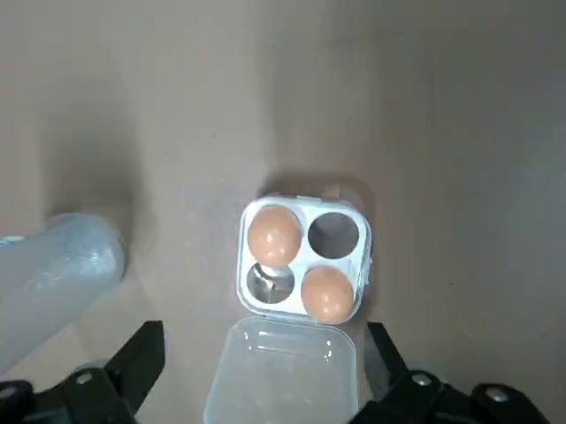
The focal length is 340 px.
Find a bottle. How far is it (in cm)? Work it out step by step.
Location: (56, 269)
Opposite edges: (10, 237), (72, 320)
Apparent span = √((72 - 10)² + (320 - 237)²) = 104 px
Physical span ≈ 7.8 cm
Distance = focal length · physical span / apparent span = 340 · 7.8 / 104 = 25.5 cm
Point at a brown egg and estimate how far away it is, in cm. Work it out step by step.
Location: (274, 231)
Opposite edges: (275, 206), (275, 267)
Apparent span = 267 - 206 = 61 px
Physical span ≈ 4.6 cm
Distance = focal length · physical span / apparent span = 340 · 4.6 / 61 = 25.6 cm
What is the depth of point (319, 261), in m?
0.278
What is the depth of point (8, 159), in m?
0.314
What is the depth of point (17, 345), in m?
0.215
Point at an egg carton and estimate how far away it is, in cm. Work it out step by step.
Location: (268, 302)
Opposite edges: (238, 254), (371, 264)
Apparent span = √((371 - 238)² + (264 - 254)²) = 133 px
Physical span ≈ 10.9 cm
Distance = focal length · physical span / apparent span = 340 · 10.9 / 133 = 27.9 cm
